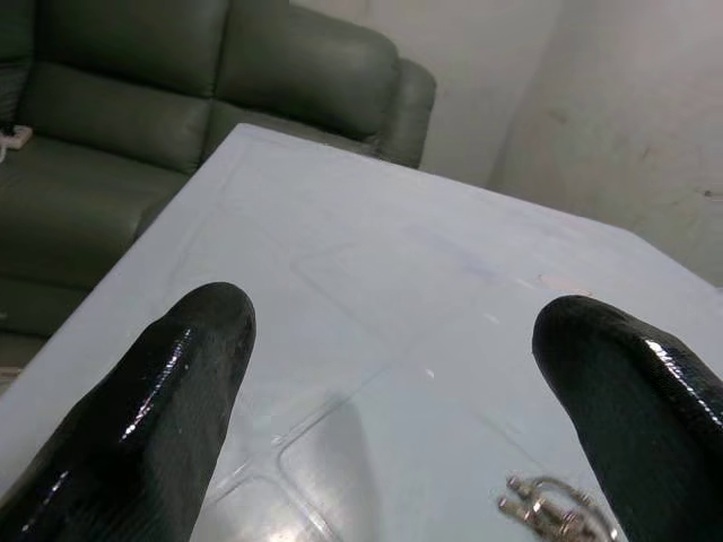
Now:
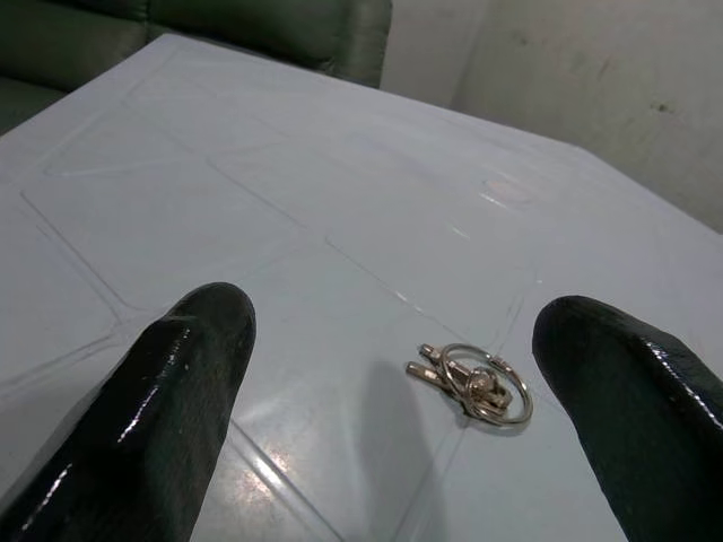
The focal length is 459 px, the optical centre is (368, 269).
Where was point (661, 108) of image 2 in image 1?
[706, 194]
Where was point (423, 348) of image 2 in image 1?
[511, 480]
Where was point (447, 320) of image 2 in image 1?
[528, 446]
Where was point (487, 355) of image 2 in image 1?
[571, 489]
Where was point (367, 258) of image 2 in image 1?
[447, 374]
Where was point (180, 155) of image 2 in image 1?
[271, 262]
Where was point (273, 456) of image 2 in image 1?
out of view
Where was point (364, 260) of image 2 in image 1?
[444, 377]
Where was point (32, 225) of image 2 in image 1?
hidden
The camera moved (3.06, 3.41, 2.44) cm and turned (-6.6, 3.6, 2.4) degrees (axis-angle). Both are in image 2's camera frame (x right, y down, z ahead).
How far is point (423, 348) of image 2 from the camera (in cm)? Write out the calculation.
Same point in image 1: (511, 480)
Lens distortion: small
Corrected for the turn = (511, 480) rotated by (6.6, -3.6, -2.4) degrees = (482, 411)
Parallax in y = 411 - 348 = 63 px
Pixels from centre = 411 - 269 = 142 px
Depth = (focal length * move down - pixels from centre * move ahead) / parallax = (459 * 3.41 - 142 * 2.44) / 63 = (1565.19 - 346.48) / 63 = 1218.71 / 63 = 19.3 cm
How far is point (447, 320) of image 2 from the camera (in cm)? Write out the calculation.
Same point in image 1: (528, 446)
Lens distortion: small
Corrected for the turn = (528, 446) rotated by (6.6, -3.6, -2.4) degrees = (497, 379)
Parallax in y = 379 - 320 = 59 px
Pixels from centre = 379 - 269 = 110 px
Depth = (focal length * move down - pixels from centre * move ahead) / parallax = (459 * 3.41 - 110 * 2.44) / 59 = (1565.19 - 268.4) / 59 = 1296.79 / 59 = 22.0 cm
